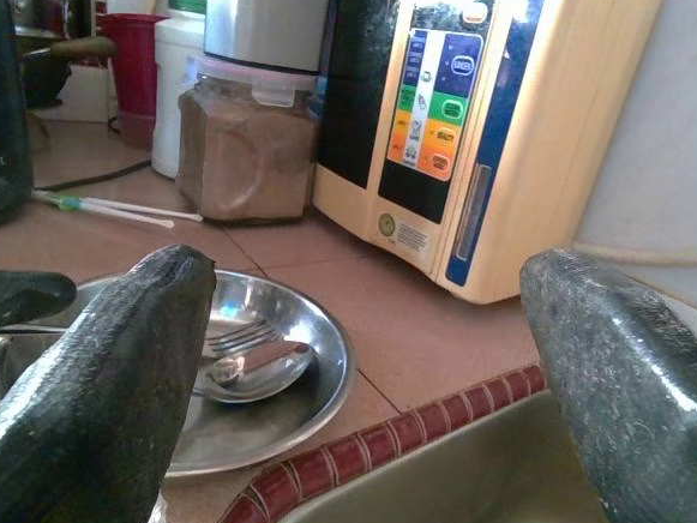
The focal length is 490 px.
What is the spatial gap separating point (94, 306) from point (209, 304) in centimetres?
2.9

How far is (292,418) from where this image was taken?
0.810 feet

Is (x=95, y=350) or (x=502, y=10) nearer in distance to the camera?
(x=95, y=350)

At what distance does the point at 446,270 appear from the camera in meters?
0.36

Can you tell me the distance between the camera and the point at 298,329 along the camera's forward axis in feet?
0.96

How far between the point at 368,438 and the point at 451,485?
0.08 metres

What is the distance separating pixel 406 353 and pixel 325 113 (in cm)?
25.5

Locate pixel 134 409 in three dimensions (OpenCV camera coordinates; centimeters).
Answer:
(-2.8, 1.9, 6.2)

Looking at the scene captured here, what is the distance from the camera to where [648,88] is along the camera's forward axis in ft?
1.30

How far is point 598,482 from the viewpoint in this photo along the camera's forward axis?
73 millimetres

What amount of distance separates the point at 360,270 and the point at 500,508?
21.0 cm

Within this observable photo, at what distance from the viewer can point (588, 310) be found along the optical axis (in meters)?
0.07

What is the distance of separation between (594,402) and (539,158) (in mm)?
282

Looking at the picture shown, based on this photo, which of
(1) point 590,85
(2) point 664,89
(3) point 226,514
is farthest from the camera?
(2) point 664,89

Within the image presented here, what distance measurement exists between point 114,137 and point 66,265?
1.363ft

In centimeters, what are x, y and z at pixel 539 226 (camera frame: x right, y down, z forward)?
(14.4, -2.7, 36.0)

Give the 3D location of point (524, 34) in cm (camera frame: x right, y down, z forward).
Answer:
(11.0, -14.2, 29.2)

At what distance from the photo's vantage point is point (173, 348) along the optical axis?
0.247 ft

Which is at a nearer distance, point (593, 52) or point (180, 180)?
point (593, 52)

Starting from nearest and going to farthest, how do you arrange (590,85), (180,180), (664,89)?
1. (590,85)
2. (664,89)
3. (180,180)

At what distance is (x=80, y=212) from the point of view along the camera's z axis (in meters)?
0.43

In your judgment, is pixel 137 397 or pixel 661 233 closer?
pixel 137 397

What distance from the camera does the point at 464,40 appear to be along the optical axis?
0.32m
